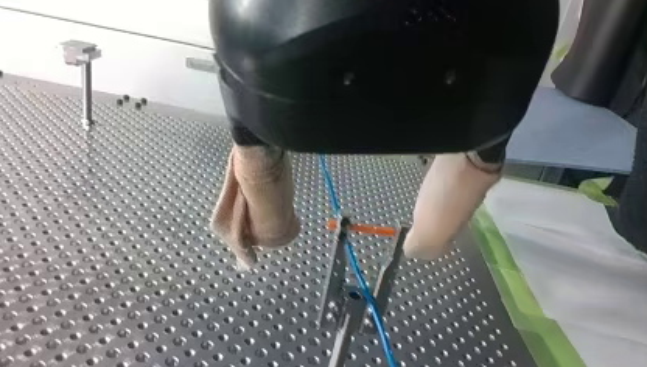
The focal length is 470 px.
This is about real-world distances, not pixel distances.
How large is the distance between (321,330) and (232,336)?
72 mm

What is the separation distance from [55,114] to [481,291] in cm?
63.2

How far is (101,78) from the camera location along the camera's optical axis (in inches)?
48.71

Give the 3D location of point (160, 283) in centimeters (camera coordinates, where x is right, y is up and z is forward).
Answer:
(-13.7, -8.5, 40.1)

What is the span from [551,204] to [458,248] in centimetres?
30.8

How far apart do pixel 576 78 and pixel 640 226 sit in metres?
0.613

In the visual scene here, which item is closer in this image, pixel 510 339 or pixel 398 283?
pixel 510 339

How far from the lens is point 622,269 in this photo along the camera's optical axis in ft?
2.042

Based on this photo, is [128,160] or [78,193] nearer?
[78,193]

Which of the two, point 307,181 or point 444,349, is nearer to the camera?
point 444,349

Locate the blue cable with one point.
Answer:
(361, 283)

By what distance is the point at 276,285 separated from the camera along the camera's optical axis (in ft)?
1.404

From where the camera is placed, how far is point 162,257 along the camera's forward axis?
1.435 feet

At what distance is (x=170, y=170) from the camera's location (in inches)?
23.83

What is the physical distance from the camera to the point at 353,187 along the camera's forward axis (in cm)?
67.2

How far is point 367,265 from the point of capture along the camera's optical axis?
0.489 meters

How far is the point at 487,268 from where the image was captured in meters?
0.533

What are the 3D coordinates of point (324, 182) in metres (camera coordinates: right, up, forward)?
(0.001, 0.001, 0.667)
